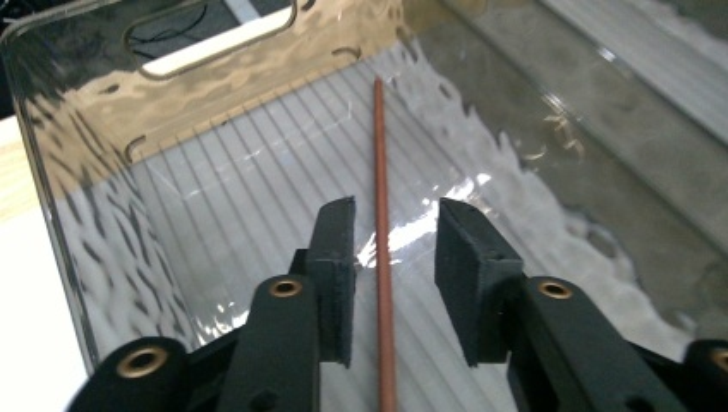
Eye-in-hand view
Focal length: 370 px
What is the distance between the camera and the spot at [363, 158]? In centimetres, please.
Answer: The depth is 20.2 cm.
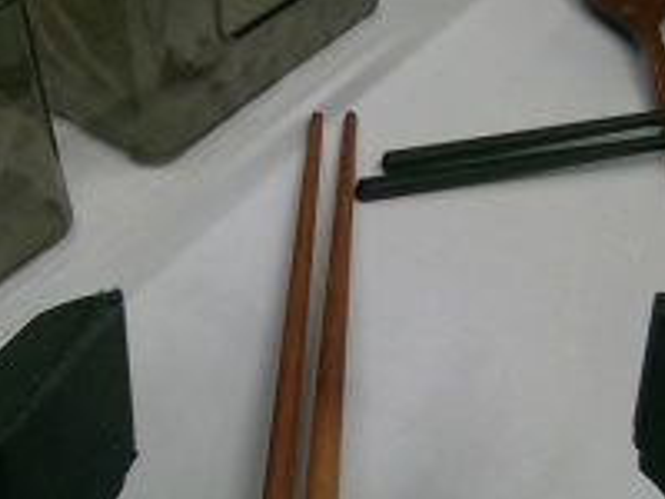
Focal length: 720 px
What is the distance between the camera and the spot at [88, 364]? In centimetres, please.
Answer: The depth is 8.4 cm.
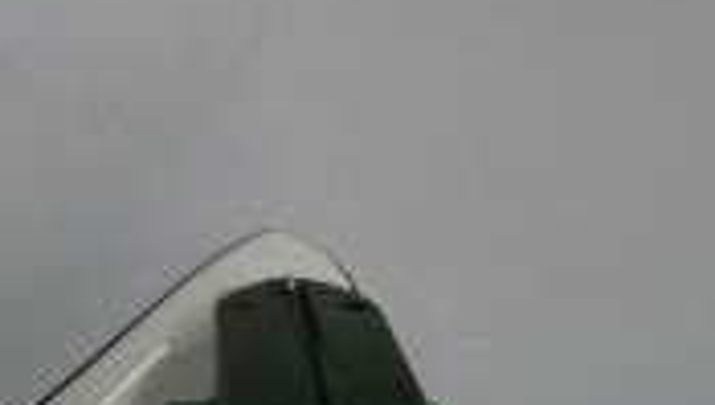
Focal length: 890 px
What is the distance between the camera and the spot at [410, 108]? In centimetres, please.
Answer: The depth is 14.9 cm.
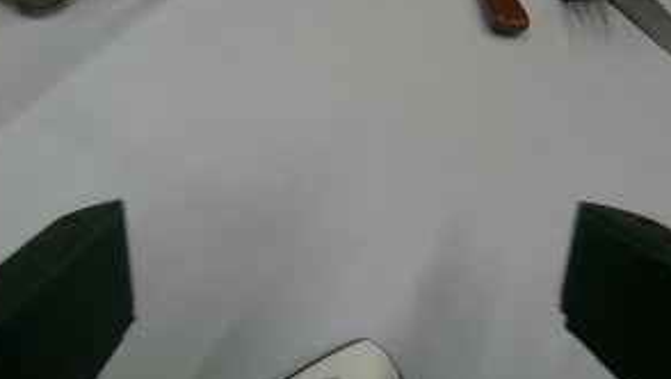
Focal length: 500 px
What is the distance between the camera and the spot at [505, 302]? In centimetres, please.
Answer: The depth is 14.4 cm.
